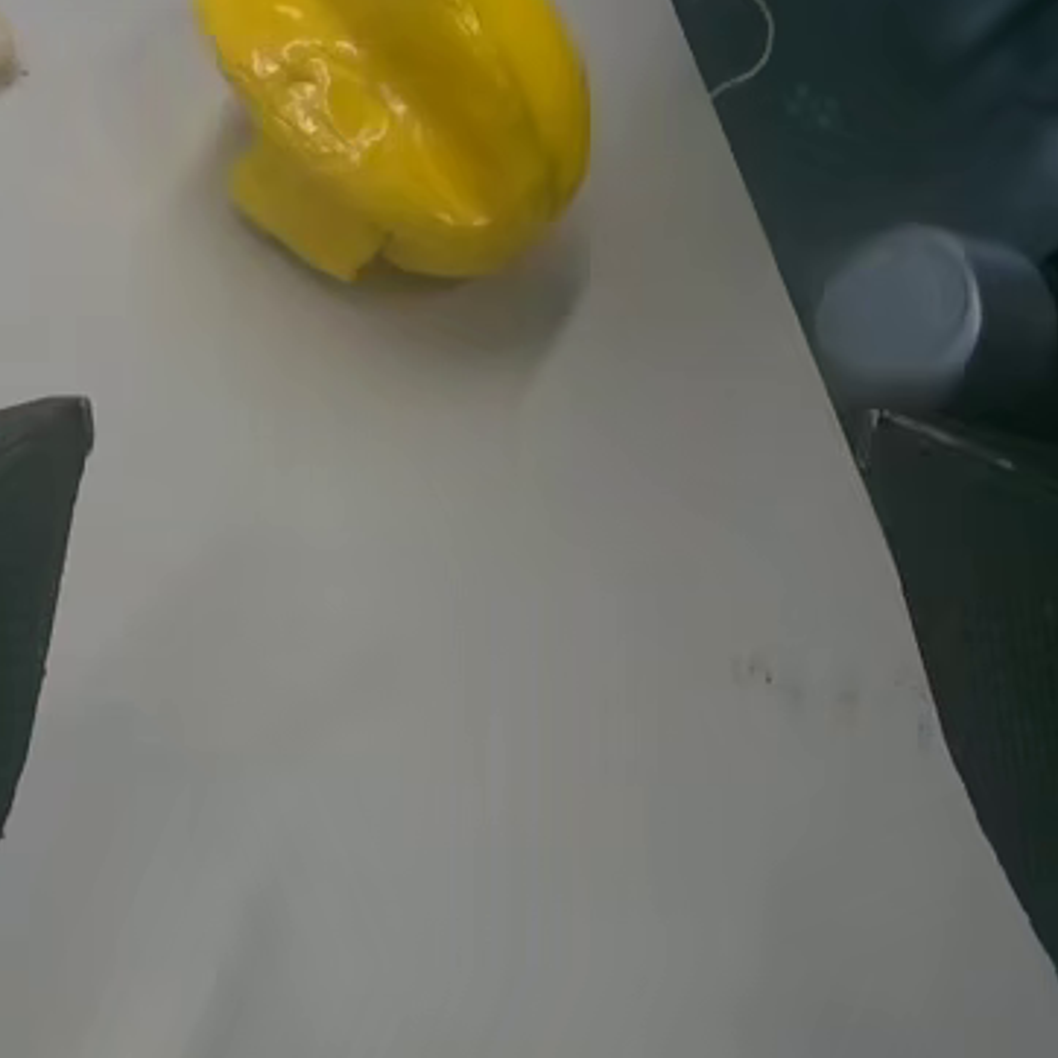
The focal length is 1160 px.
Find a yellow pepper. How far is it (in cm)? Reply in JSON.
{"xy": [407, 71], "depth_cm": 24.4}
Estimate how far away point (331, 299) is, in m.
0.270
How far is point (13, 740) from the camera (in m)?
0.083
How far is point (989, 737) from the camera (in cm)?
8.3
